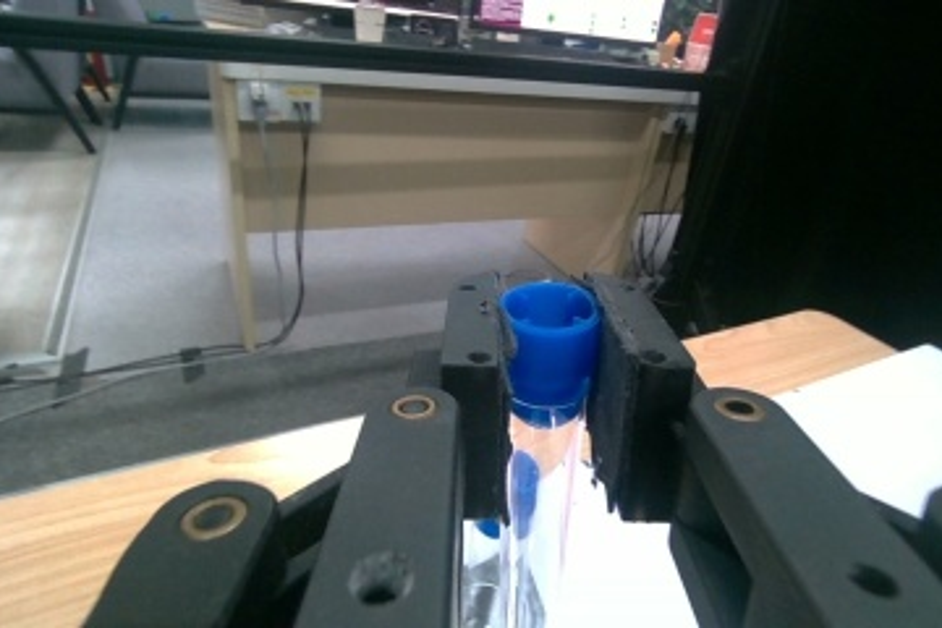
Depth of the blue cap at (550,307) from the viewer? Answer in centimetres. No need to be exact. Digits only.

11

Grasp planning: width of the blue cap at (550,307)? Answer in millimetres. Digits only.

13

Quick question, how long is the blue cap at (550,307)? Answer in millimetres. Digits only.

26

